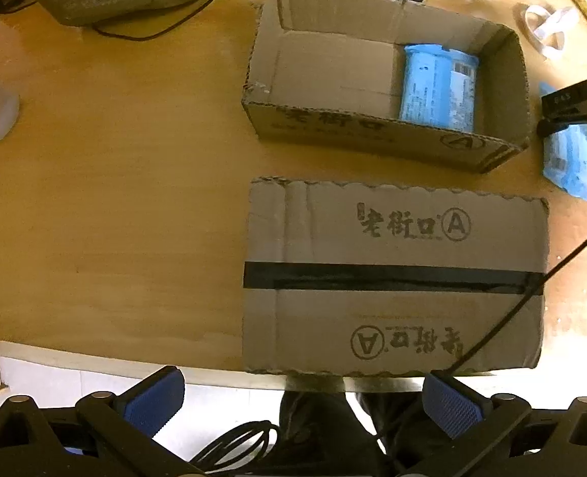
Work out how far point (180, 47) is from the open cardboard box at (387, 89).
[A] 5.1 cm
[B] 10.6 cm
[C] 21.7 cm
[D] 2.5 cm
[C] 21.7 cm
Roughly how far is point (216, 275) from the wooden table at (102, 206) in the actual scene?
[A] 13.9 cm
[B] 21.0 cm
[C] 31.6 cm
[D] 9.2 cm
[A] 13.9 cm
Range to the open cardboard box at (387, 89)?
[A] 33.7 cm
[B] 18.9 cm
[C] 6.0 cm
[D] 10.6 cm
[A] 33.7 cm
